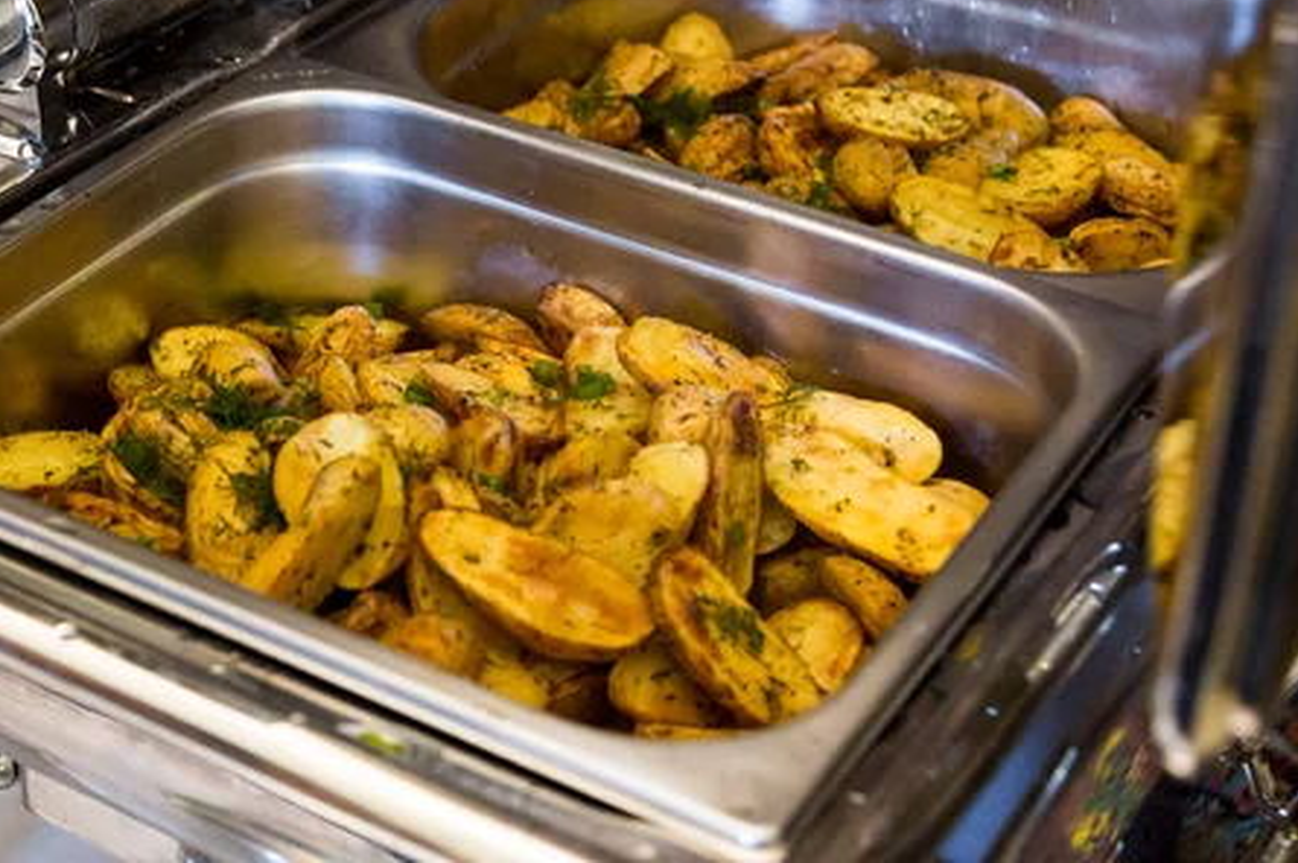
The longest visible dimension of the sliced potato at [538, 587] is 61 mm.
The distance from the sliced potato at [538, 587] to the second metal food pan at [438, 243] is 203 mm.
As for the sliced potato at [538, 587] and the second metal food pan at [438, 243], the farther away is the second metal food pan.
